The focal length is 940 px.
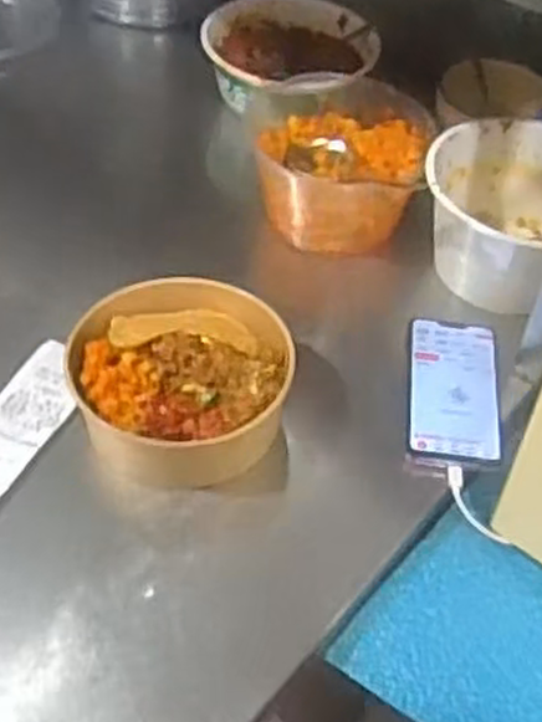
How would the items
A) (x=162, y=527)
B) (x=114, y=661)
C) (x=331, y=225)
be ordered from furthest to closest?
(x=331, y=225), (x=162, y=527), (x=114, y=661)

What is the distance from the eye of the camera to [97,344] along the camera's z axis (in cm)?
68.8

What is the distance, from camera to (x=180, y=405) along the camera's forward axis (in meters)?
0.66

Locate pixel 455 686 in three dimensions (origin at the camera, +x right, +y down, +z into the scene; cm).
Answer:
(12.5, 22.0, 60.9)

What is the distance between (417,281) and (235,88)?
26.1cm

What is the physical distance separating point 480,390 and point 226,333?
0.683ft

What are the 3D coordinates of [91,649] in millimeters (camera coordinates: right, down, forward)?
(-114, 185, 591)

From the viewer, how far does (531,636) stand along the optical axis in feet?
2.10

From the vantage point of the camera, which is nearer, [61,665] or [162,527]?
[61,665]

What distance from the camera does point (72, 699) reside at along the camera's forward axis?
0.57 metres

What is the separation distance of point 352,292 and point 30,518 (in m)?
0.41

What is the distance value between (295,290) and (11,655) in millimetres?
481

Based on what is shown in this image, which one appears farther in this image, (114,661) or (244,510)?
(244,510)

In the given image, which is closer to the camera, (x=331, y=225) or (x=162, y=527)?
(x=162, y=527)

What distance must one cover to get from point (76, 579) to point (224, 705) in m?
0.13

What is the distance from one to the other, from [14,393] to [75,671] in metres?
0.24

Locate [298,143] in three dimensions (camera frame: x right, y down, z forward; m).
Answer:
(0.027, -0.191, 0.877)

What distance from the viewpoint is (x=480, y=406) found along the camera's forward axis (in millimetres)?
738

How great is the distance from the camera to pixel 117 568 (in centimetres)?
62.6

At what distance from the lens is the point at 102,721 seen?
56.1 cm

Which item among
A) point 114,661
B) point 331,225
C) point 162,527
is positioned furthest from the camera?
point 331,225

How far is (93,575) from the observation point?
0.62 metres

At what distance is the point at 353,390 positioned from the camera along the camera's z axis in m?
0.94
